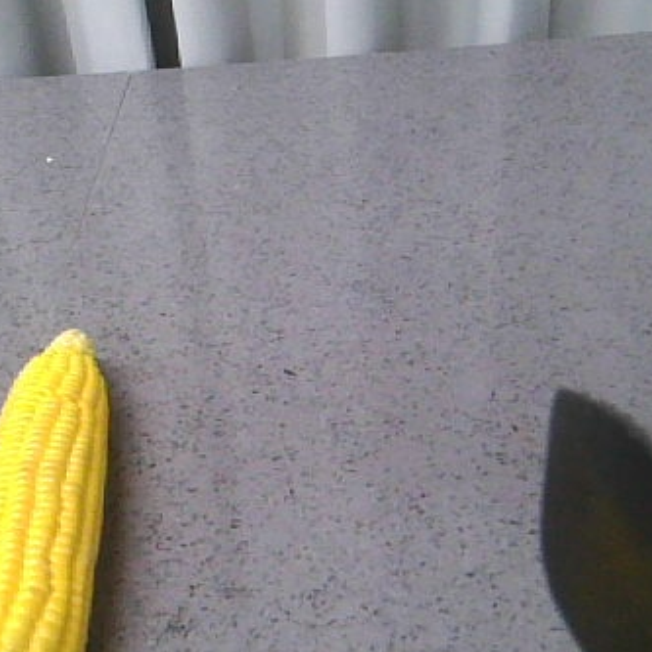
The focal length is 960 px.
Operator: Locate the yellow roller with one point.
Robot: I can't answer that: there isn't a yellow roller in the photo.
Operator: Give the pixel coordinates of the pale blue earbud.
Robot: I don't see a pale blue earbud.
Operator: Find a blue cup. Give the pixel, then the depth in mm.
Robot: I can't tell, because I don't see any blue cup.
Operator: how far left-right is the corn at 26,545 relative to the hand
Use a full sentence.
Robot: Centering the tool tip on the corn at 26,545 calls for a sideways translation of 70 millimetres to the left.
